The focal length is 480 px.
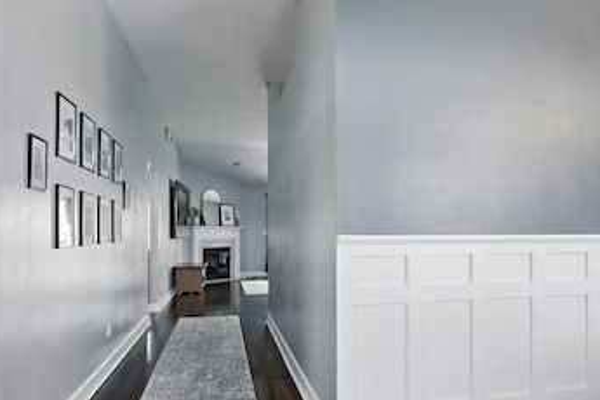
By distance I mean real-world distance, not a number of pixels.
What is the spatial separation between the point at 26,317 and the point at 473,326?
2225 millimetres

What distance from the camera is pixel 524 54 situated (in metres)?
2.70

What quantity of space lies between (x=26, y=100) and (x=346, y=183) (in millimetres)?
1573

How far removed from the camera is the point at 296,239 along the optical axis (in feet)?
12.8

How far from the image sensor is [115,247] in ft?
14.4

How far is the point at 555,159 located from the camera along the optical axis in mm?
2674

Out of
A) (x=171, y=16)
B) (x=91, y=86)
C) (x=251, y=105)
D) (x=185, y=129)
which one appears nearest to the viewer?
(x=91, y=86)

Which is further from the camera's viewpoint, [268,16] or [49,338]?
[268,16]

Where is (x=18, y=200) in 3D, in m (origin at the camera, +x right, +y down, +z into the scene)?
(-1.26, 0.01, 2.33)

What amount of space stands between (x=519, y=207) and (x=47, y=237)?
2.58m

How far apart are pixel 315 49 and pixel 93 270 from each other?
2.20 meters

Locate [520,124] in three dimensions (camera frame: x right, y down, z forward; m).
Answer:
(1.28, -0.43, 2.65)

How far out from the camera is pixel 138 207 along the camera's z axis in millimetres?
5663

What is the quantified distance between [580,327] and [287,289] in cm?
248

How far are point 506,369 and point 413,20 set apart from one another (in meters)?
1.98

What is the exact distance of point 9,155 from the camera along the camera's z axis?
2.25m

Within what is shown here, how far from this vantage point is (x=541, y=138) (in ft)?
8.76

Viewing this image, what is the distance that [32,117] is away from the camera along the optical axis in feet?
8.26

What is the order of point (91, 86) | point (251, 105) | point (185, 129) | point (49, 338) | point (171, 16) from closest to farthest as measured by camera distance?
point (49, 338), point (91, 86), point (171, 16), point (251, 105), point (185, 129)

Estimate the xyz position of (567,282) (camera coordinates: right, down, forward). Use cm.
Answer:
(155, 48, 258)

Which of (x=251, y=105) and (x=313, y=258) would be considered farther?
(x=251, y=105)

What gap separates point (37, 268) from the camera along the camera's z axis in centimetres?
253

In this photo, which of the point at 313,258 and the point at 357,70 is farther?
the point at 313,258
